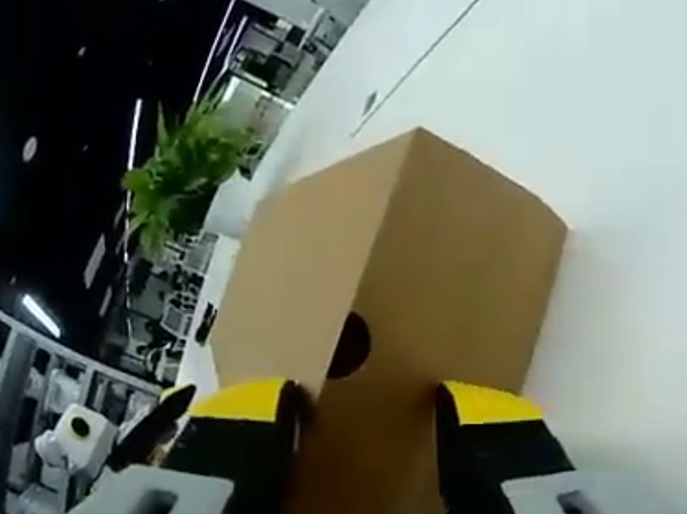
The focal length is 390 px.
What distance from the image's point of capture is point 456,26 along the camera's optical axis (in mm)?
383

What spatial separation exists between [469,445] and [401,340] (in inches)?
1.91

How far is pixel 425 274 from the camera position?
12.9cm

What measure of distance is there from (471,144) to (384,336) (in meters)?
0.223

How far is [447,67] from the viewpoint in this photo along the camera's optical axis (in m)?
0.373

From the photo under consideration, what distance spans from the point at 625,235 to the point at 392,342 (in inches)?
5.01

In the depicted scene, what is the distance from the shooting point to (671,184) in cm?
13.1

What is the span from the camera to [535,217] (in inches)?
6.11

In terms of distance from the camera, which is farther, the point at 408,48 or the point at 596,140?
the point at 408,48

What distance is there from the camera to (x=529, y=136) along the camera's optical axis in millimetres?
232

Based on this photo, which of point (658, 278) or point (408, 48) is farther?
point (408, 48)

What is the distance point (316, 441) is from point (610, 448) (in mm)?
123

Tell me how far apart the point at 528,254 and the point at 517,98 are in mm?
164

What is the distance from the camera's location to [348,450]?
118 millimetres

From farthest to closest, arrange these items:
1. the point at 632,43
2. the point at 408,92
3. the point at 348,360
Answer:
the point at 408,92 > the point at 632,43 > the point at 348,360

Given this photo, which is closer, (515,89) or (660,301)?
(660,301)

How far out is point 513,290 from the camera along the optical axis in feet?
0.493

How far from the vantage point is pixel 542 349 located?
0.175 meters

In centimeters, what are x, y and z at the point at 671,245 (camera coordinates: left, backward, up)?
(-14.4, -12.5, 0.0)

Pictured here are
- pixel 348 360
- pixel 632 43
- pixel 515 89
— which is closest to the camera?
pixel 348 360

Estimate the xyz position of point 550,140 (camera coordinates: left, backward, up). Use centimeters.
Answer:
(-13.3, -21.4, 7.1)

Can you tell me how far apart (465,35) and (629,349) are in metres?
0.362

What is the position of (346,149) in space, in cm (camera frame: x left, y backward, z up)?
(-0.4, -57.2, 16.3)
